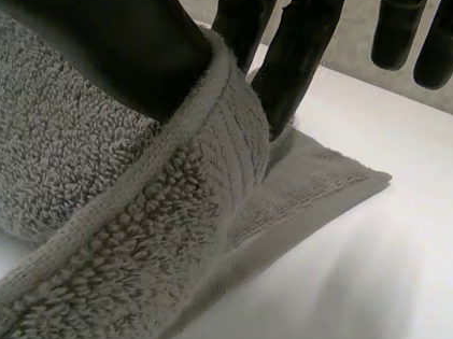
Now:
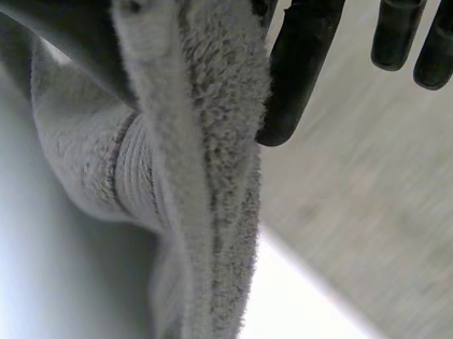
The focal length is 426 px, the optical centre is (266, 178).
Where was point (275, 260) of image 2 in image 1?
[383, 97]
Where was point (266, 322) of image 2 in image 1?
[401, 137]
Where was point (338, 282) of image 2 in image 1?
[448, 96]
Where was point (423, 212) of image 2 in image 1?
out of view
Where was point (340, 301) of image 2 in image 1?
out of view
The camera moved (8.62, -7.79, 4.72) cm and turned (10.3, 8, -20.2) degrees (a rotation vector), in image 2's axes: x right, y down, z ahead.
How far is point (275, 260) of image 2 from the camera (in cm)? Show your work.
Same point in image 1: (383, 97)
Lens distortion: small
Corrected for the turn = (383, 97) rotated by (-10.3, -8, 20.2) degrees = (328, 208)
Disparity in x = 328 − 275 = 53 px
Pixels from centre = 328 − 266 = 62 px
Depth = (focal length × move right − pixels from centre × move ahead) / disparity = (426 × 8.62 − 62 × 4.72) / 53 = (3672.12 − 292.64) / 53 = 3379.48 / 53 = 63.8 cm
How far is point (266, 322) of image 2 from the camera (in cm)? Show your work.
Same point in image 1: (401, 137)
Lens distortion: small
Corrected for the turn = (401, 137) rotated by (-10.3, -8, 20.2) degrees = (332, 250)
Disparity in y = 250 − 322 = -72 px
Pixels from centre = 250 − 178 = 72 px
Depth = (focal length × move down − pixels from centre × move ahead) / disparity = (426 × (-7.79) − 72 × 4.72) / (-72) = (-3318.54 − 339.84) / (-72) = -3658.38 / (-72) = 50.8 cm
